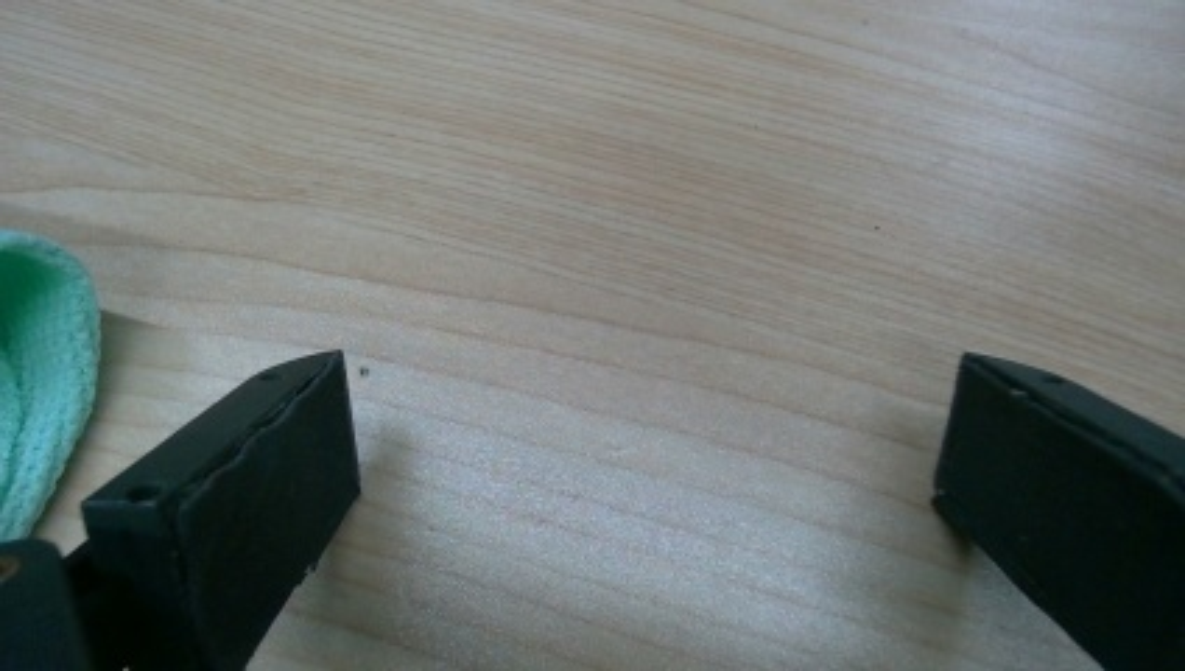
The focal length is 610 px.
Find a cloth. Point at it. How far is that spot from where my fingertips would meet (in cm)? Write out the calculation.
Where the fingertips would meet: at (639, 370), depth ≈ 11.2 cm
Cloth: at (46, 289), depth ≈ 9.7 cm
Forward = object depth - fingertip depth = 9.7 - 11.2 = -1.5 cm
Right of the fingertips ≈ -9.7 cm
Down from the fingertips ≈ -1.4 cm
Straight-line distance = √(forward² + right² + down²) = √((-1.5)² + (-9.7)² + (-1.4)²) = 9.9 cm
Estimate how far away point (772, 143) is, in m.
0.126
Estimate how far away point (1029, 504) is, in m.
0.068
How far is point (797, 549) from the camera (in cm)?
9.0
